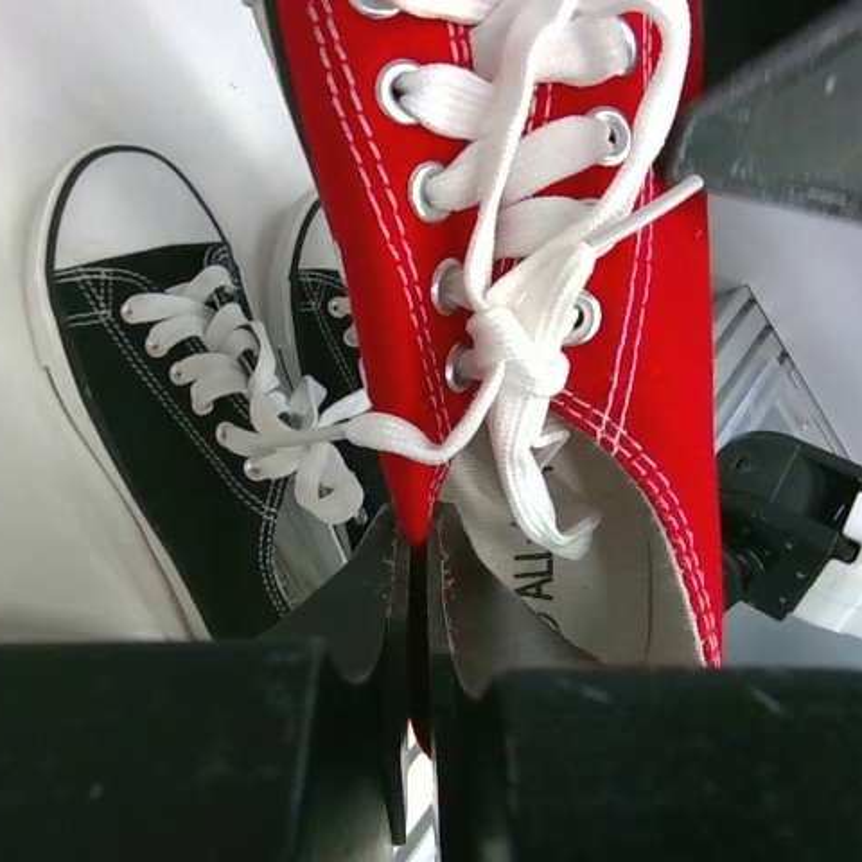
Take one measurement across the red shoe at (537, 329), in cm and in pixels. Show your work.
True size: about 6.1 cm
Endpoints: (360, 337), (710, 323)
Size in the image = sqrt((710 - 360)^2 + (337 - 323)^2) = 350 px
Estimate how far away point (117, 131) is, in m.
0.335
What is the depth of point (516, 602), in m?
0.091
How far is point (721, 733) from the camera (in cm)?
3.1
